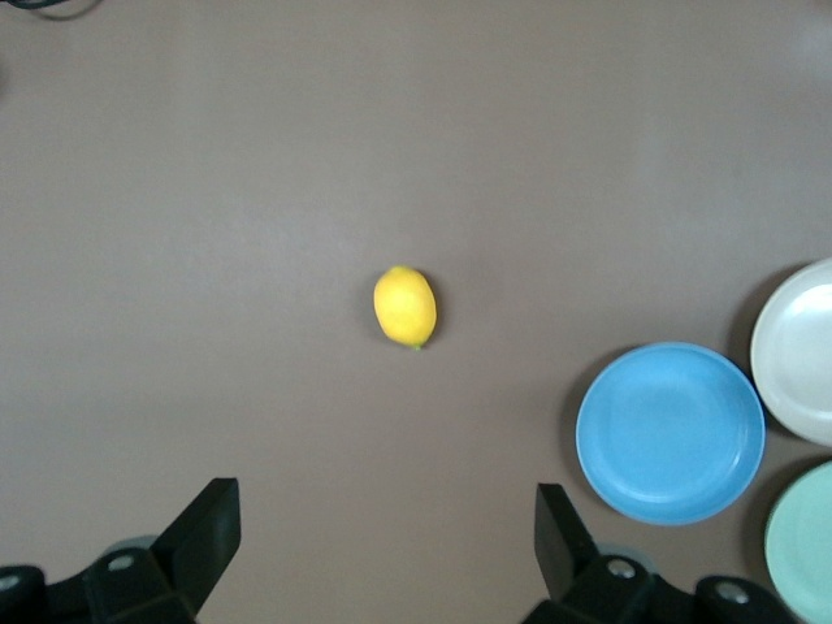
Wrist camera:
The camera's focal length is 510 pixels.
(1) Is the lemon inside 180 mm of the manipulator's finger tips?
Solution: no
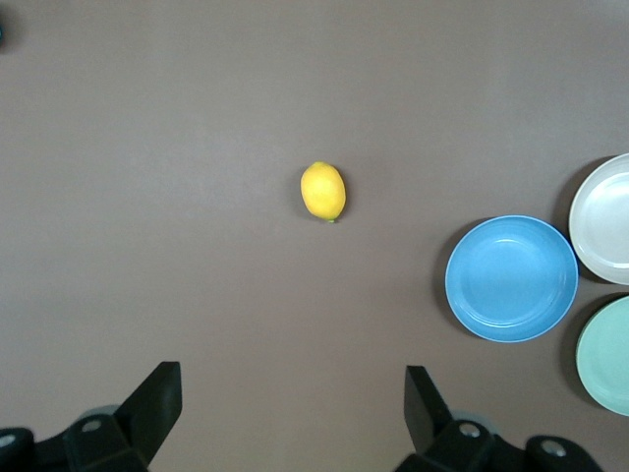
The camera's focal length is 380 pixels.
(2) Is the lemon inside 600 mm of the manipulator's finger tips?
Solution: yes
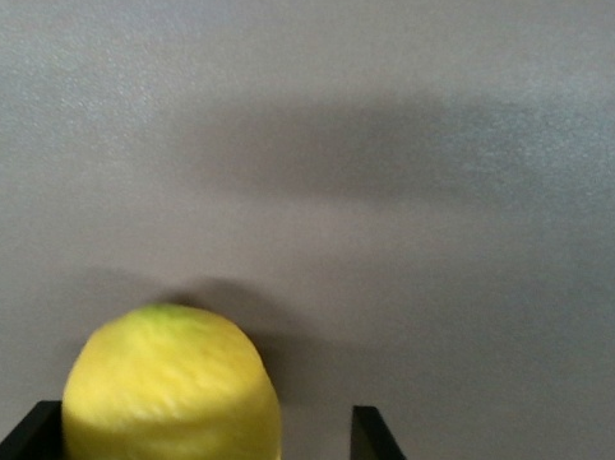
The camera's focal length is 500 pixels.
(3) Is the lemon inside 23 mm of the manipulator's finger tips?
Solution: no
